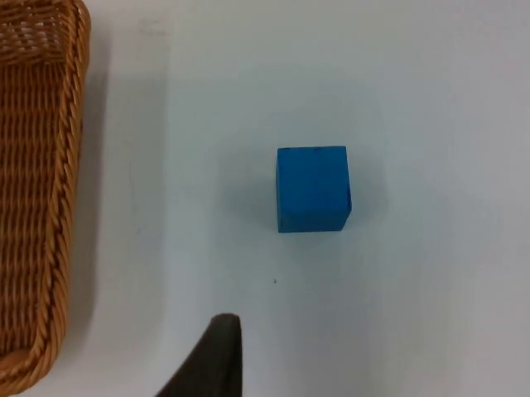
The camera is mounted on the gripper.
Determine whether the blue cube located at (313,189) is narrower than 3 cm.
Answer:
No.
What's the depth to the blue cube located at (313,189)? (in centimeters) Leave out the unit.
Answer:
34.8
